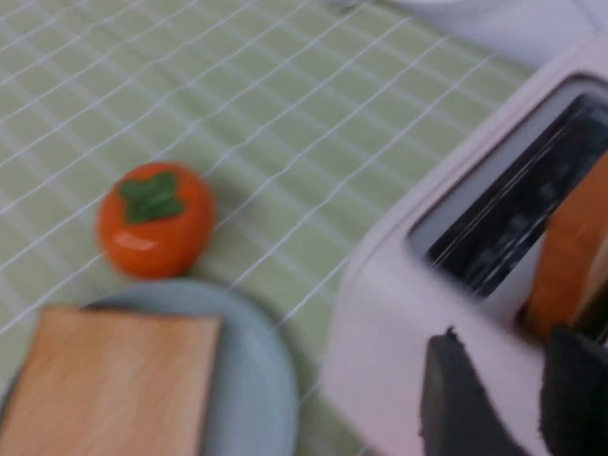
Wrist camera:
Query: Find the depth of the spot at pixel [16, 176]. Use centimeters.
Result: Estimated at 51.5 centimeters.
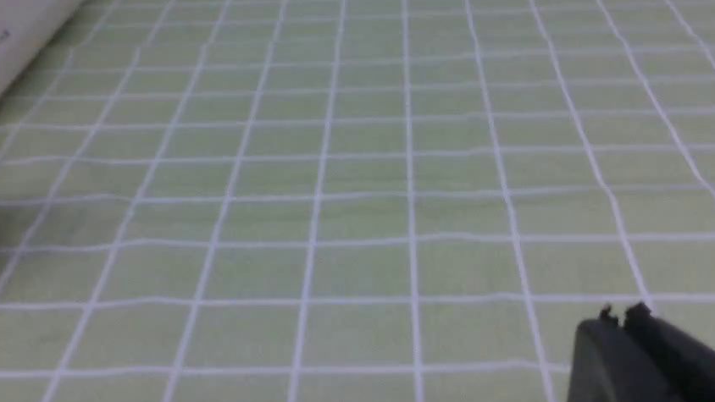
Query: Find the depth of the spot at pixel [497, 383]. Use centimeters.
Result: Estimated at 29.0 centimeters.
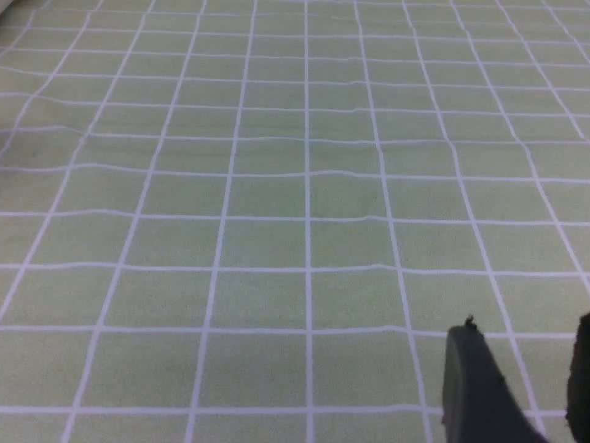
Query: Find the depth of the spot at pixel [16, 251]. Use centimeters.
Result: Estimated at 29.4 centimeters.
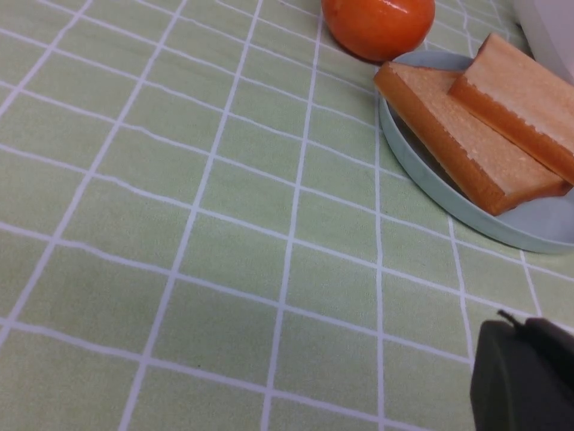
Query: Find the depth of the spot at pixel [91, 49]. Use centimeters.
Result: Estimated at 28.7 centimeters.
